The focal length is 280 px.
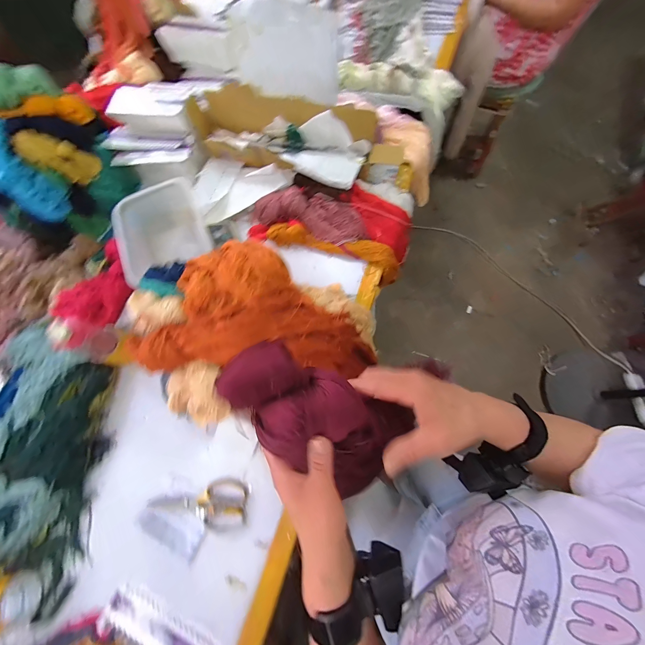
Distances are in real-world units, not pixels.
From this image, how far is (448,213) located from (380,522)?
2.025m

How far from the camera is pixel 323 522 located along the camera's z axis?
8.76 inches

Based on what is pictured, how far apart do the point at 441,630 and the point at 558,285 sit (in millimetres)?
1761

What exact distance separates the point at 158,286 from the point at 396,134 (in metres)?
0.851

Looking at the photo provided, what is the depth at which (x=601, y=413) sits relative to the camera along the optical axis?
46.82 inches

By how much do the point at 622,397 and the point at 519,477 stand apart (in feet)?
4.510

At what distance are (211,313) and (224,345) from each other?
5.9cm

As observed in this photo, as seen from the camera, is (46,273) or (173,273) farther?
(46,273)

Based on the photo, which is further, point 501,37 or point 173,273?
point 501,37

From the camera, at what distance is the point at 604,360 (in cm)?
126.7

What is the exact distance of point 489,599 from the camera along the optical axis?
19.8cm

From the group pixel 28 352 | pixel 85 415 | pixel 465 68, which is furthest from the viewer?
pixel 465 68

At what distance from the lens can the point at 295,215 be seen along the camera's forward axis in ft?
2.527

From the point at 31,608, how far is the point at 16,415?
1.280 feet

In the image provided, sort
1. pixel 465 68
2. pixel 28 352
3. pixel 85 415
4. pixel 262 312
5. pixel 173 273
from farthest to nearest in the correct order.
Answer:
pixel 465 68 → pixel 28 352 → pixel 85 415 → pixel 173 273 → pixel 262 312

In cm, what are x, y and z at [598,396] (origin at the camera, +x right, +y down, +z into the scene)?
(121.6, 32.5, 121.3)

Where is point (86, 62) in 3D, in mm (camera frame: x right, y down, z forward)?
(-899, -989, 1045)

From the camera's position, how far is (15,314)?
0.760m

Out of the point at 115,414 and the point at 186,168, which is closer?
the point at 115,414

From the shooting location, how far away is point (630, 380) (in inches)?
46.74

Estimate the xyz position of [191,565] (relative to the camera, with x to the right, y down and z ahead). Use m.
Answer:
(-0.275, 0.510, 0.576)

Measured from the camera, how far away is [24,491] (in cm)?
58.3

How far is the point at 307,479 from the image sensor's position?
0.232m
